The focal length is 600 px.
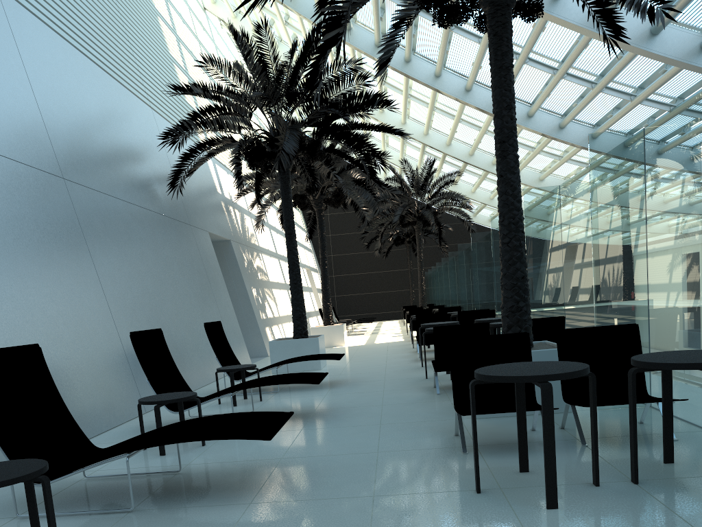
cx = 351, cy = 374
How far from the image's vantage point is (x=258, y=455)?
529 centimetres

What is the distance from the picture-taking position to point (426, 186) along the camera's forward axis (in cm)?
2523

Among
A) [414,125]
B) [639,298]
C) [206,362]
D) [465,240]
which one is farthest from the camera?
[465,240]

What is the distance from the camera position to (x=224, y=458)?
527 cm

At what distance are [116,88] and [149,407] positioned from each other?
20.8ft

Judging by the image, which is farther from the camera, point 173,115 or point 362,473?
point 173,115

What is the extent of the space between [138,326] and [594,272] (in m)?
6.26

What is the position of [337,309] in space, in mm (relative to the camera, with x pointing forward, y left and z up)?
(36836, 824, 4003)

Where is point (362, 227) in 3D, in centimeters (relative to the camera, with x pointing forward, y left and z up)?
(2451, -46, 604)

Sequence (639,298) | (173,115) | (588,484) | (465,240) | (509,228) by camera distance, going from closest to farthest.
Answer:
(588,484) < (639,298) < (509,228) < (173,115) < (465,240)

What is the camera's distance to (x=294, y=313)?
12.3m

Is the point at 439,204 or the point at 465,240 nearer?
the point at 439,204

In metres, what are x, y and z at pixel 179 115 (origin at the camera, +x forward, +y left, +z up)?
(14.67, 4.21, 6.35)

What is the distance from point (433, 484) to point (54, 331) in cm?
480

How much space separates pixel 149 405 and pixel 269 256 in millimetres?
13350

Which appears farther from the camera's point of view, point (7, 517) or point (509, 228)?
point (509, 228)

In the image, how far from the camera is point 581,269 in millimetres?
7695

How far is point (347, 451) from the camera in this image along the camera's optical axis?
514 centimetres

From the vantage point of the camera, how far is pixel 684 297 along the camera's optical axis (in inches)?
199

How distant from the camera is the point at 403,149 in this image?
2719 centimetres

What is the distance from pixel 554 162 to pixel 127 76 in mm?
15390

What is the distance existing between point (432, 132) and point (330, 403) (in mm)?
18457

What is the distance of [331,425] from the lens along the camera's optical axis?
6337 mm
